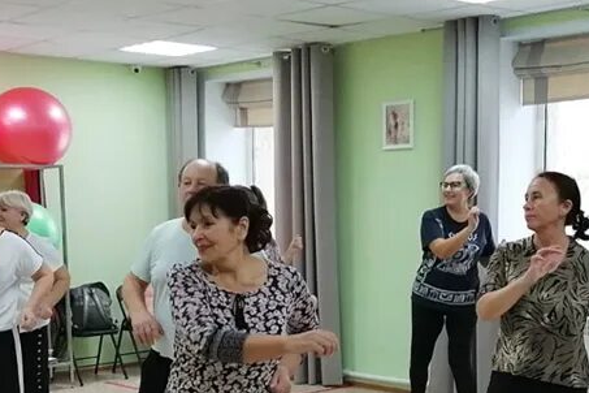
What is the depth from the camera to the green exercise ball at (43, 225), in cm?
662.1
